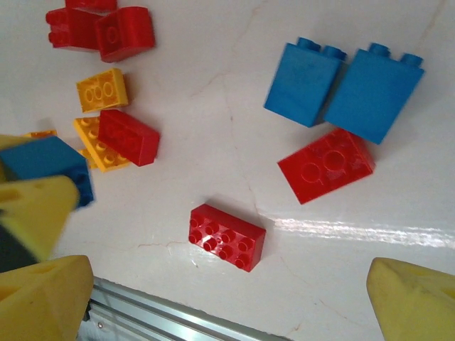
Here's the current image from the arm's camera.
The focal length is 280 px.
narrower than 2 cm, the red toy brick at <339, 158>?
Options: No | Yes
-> No
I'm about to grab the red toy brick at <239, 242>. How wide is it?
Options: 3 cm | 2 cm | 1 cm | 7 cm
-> 3 cm
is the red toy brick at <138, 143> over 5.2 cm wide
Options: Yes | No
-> No
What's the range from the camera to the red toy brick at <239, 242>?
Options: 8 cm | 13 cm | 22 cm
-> 22 cm
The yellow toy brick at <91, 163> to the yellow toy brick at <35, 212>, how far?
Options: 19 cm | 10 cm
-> 19 cm
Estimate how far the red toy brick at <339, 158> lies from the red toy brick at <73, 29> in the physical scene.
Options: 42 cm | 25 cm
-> 25 cm
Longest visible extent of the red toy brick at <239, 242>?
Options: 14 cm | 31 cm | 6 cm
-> 6 cm
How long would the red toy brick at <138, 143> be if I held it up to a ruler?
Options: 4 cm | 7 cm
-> 7 cm
